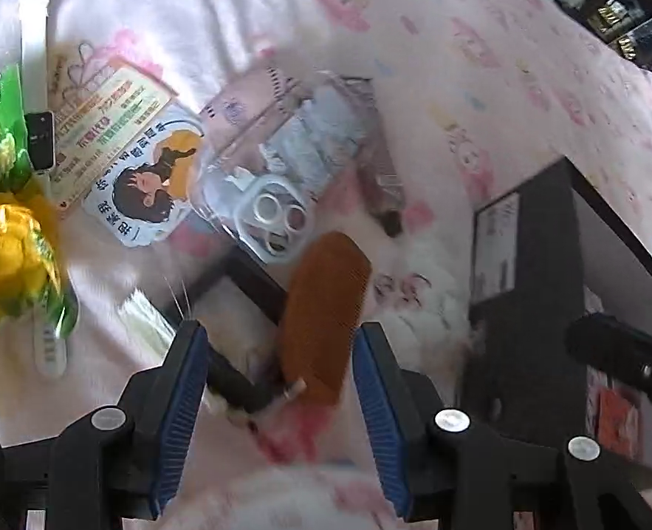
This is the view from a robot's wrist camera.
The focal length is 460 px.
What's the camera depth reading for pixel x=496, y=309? That's 31.9cm.
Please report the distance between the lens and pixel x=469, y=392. Pixel x=469, y=392 sits about 30.6cm away.
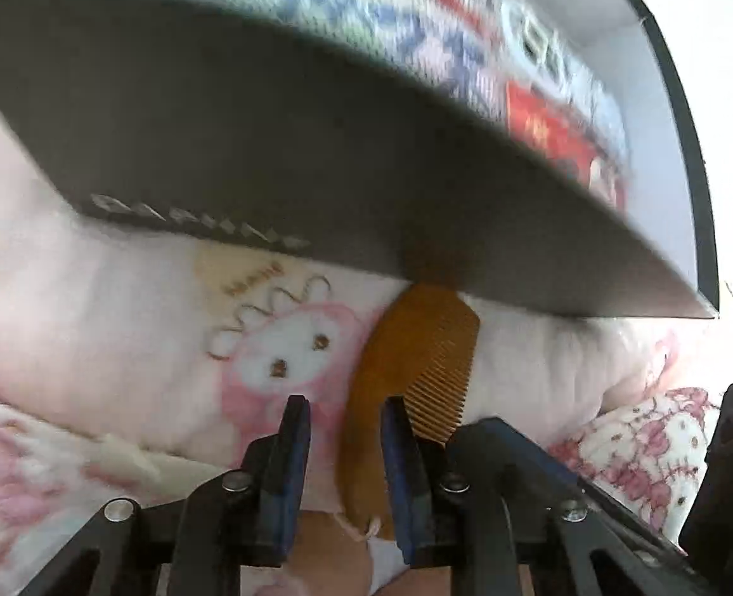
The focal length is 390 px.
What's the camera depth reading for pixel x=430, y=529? That's 6.6cm.
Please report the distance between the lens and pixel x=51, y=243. Pixel x=51, y=243 sits about 9.9cm away.
